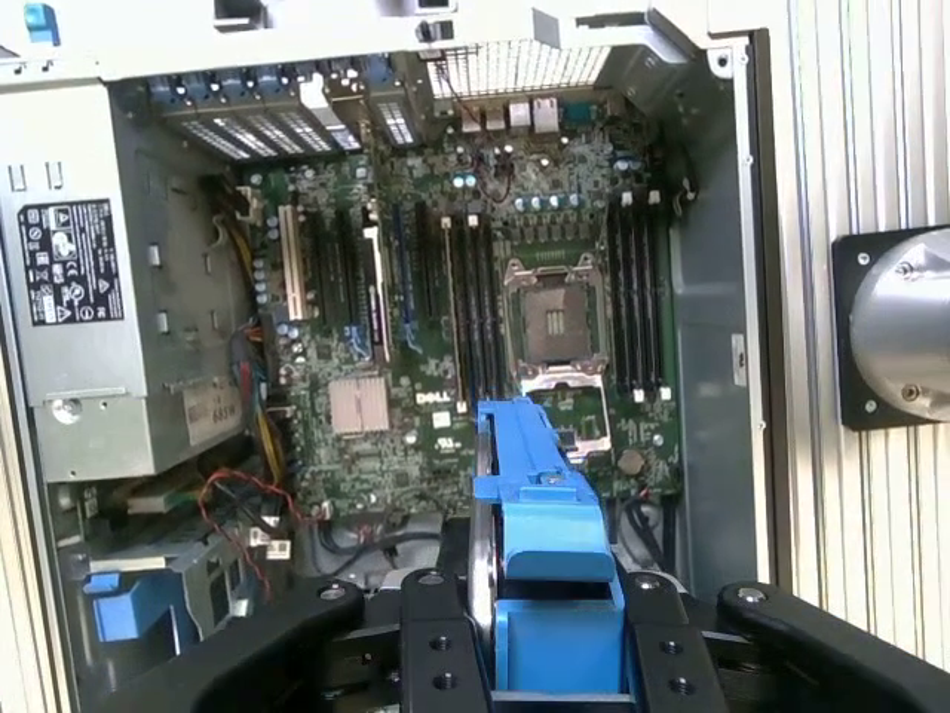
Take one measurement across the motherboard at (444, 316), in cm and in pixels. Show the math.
Actual span ≈ 31.9 cm
Endpoints: (264, 337), (671, 291)
Apparent span = √((671 - 264)² + (337 - 291)²) = 410 px
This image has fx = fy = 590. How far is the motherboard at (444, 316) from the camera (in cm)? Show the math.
Depth = focal length × actual span / apparent span = 590 × 31.9 / 410 = 45.9 cm
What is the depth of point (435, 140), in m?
0.451
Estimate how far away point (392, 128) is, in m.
0.404
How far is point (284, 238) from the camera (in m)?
0.446
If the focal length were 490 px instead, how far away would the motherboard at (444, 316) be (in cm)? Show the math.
Depth = focal length × actual span / apparent span = 490 × 31.9 / 410 = 38.1 cm
